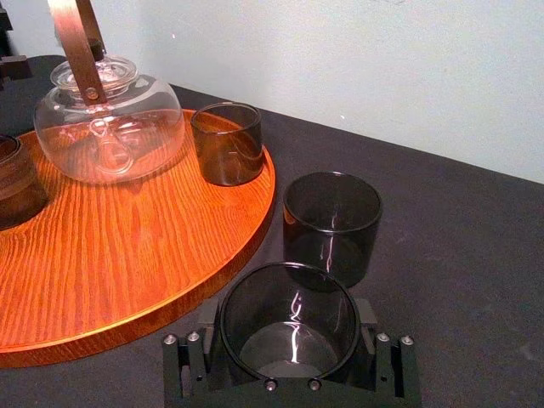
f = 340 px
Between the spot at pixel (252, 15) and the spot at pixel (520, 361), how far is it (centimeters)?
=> Around 43.3 cm.
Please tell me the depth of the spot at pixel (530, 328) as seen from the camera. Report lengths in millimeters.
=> Around 206 mm.
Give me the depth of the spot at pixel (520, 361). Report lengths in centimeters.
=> Around 19.0 cm.
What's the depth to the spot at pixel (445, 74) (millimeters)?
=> Around 329 mm.
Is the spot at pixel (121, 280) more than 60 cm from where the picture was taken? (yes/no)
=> No.
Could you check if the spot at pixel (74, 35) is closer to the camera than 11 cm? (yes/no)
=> No.
